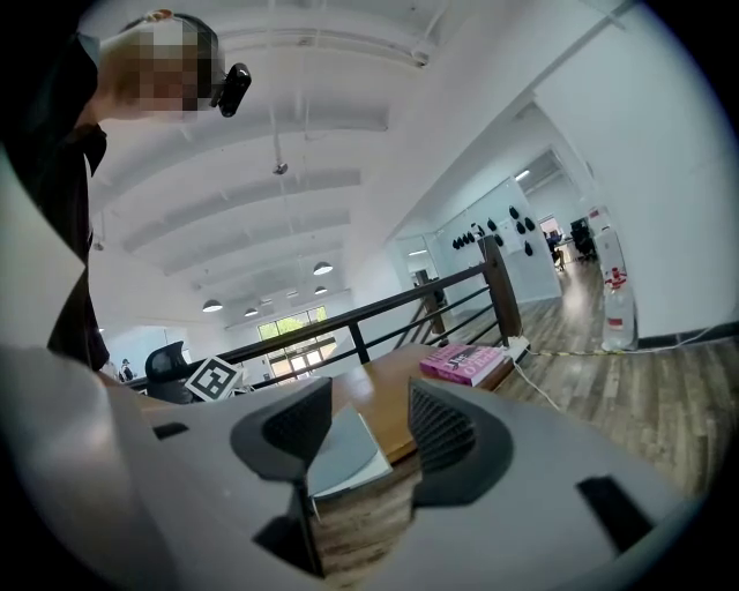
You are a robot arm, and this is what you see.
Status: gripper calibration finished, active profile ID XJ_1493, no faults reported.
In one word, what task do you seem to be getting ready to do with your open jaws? Grasping
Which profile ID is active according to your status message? XJ_1493
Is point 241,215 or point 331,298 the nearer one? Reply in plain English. Comparing point 241,215 with point 331,298, the nearer to the camera is point 241,215.
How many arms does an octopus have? An octopus has eight arms.
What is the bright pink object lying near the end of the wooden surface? It looks like a pink book or a flat box with printing on it.
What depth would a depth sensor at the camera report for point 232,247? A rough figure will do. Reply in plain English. From where the picture was taken, point 232,247 is about 3.7 m away.
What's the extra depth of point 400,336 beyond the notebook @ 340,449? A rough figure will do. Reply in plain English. From the viewpoint, point 400,336 is farther than the notebook @ 340,449 by approximately 2.4 m.
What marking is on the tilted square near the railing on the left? It has a black-and-white blocky marker pattern, like a fiducial tag.
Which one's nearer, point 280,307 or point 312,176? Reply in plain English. Depth-wise, of point 280,307 and point 312,176, the nearer is point 312,176.
